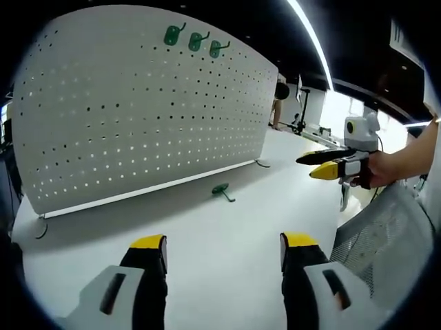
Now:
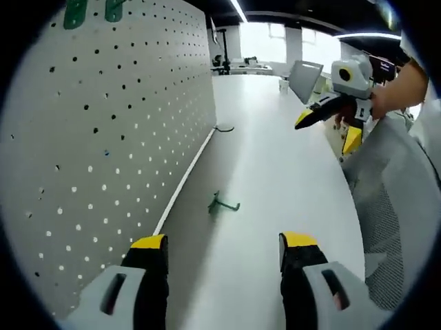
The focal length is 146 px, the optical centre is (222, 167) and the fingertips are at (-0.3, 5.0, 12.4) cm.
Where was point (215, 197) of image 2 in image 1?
[222, 188]
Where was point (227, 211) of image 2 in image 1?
[224, 199]
